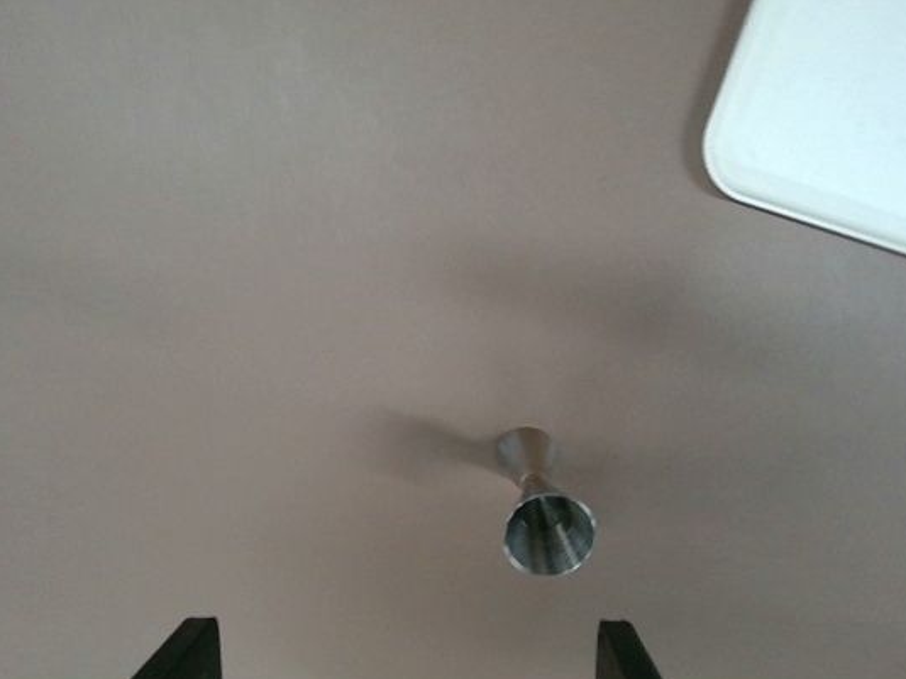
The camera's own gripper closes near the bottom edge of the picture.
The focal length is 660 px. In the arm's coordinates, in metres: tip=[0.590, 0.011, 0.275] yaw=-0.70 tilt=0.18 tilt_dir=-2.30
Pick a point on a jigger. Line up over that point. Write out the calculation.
Jigger: at (544, 515)
Going straight down, the gripper lands at: (434, 393)
Offset right in the picture ≈ 0.062 m
Offset up in the picture ≈ -0.054 m
Picture right, in the arm's axes = (cos(yaw), sin(yaw)) = (cos(-0.70), sin(-0.70)) = (0.765, -0.644)
Picture up, in the arm's axes = (-sin(yaw), cos(yaw)) = (0.644, 0.765)
Move = offset right × picture right + offset up × picture up = 0.062 × (0.765, -0.644) + (-0.054) × (0.644, 0.765) = (0.013, -0.081) m
New position = tip + move = (0.590, 0.011) + (0.013, -0.081) = (0.603, -0.070) m
Length of the move = √(0.013² + (-0.081)²) = 0.082 m
Lined up already (within 0.02 m)? 0.082 ≥ 0.02, so no
